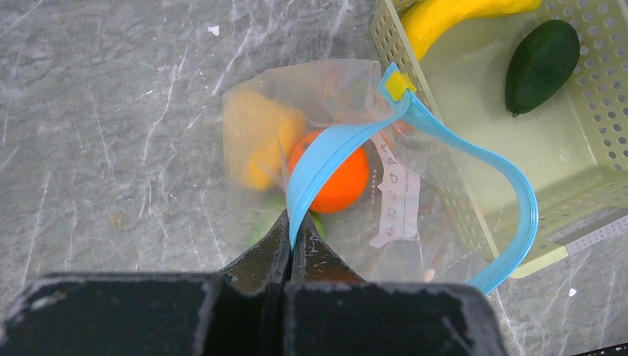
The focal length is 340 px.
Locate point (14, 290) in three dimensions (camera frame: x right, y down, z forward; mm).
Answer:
(-306, 115, 339)

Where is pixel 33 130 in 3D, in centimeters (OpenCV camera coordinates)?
(-28.9, -4.9, 34.1)

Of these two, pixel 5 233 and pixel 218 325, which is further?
pixel 5 233

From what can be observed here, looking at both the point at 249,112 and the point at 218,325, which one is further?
the point at 249,112

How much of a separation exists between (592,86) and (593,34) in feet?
0.18

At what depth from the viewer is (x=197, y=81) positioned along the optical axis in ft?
1.17

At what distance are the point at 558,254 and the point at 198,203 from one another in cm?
34.9

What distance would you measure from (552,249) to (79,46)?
503 mm

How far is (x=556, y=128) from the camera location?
0.39 meters

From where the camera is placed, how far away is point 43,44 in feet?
1.12

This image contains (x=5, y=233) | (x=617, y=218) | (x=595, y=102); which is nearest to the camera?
(x=617, y=218)

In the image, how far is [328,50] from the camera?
0.37 meters

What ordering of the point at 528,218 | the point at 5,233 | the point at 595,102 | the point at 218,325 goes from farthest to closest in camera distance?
the point at 595,102, the point at 5,233, the point at 528,218, the point at 218,325

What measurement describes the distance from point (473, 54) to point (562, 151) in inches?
6.12

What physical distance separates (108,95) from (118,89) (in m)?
0.01

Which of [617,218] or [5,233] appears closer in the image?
[617,218]

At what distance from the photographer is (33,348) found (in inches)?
1.17

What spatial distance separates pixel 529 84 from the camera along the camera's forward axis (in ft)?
1.12

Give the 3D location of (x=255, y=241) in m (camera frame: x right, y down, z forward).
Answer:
(-0.063, 0.068, 0.361)

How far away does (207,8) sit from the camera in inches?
14.03

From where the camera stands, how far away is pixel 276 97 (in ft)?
1.18

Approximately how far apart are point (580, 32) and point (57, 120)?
552mm

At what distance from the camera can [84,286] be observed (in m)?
0.03
